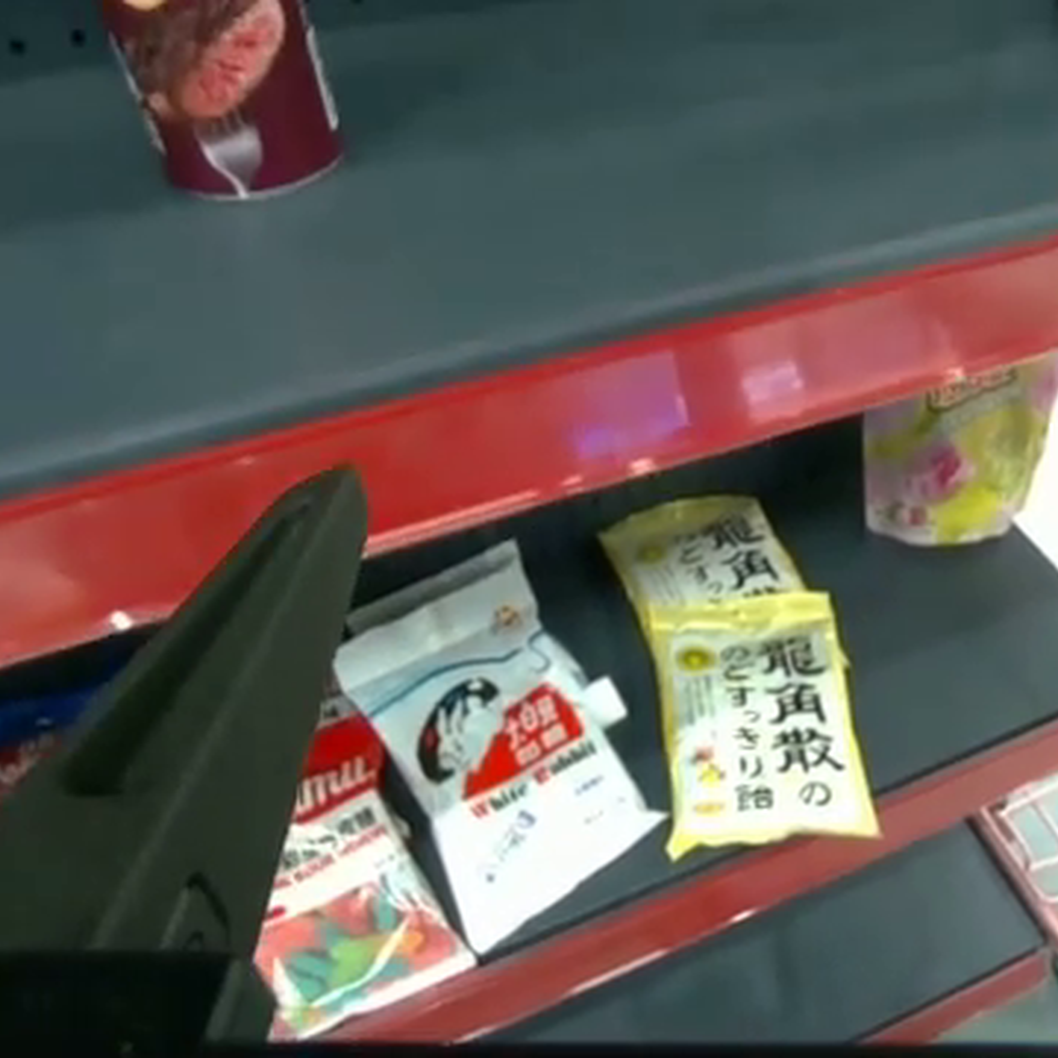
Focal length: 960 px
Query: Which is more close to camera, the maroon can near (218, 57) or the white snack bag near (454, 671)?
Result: Closer: the maroon can
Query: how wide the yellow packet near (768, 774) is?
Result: Close to 125 millimetres.
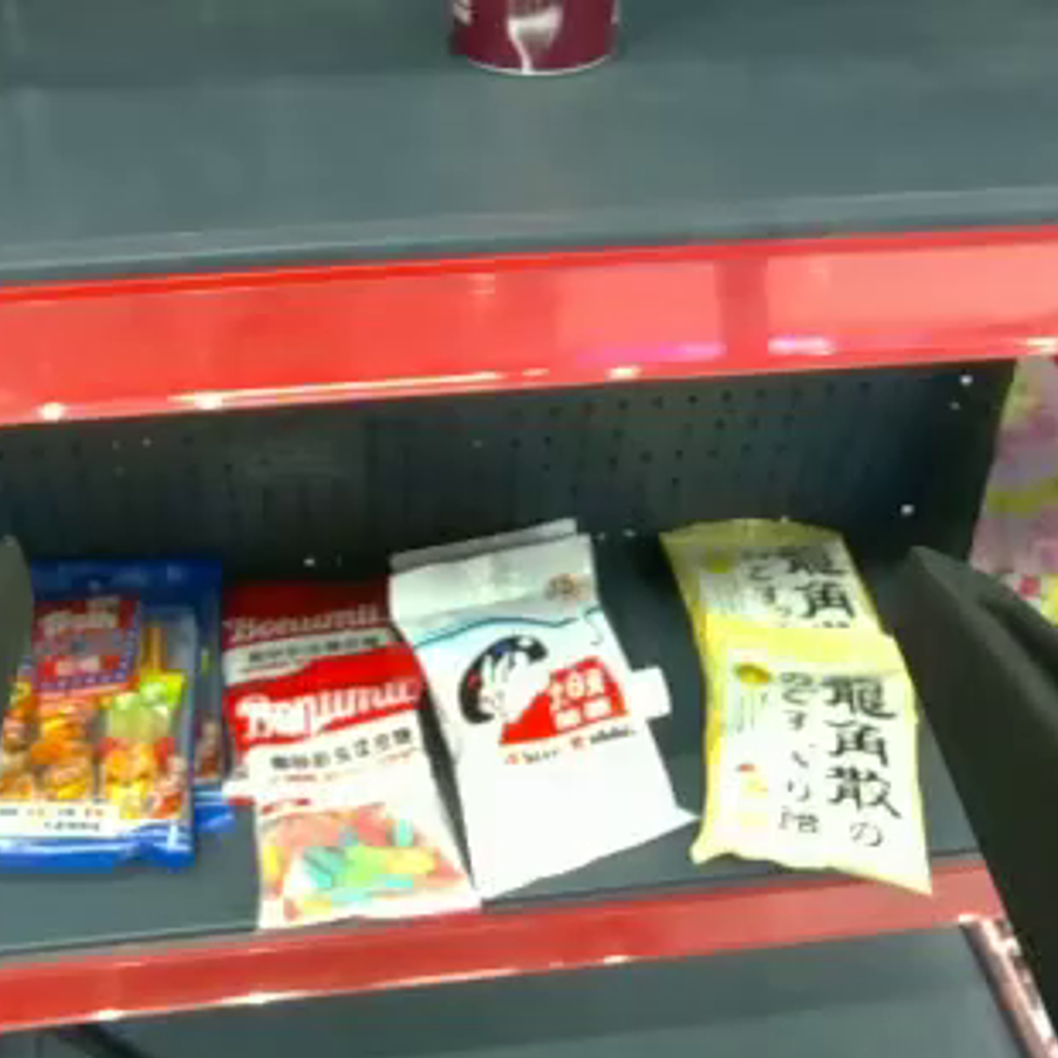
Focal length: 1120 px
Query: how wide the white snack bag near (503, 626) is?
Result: Close to 122 millimetres.
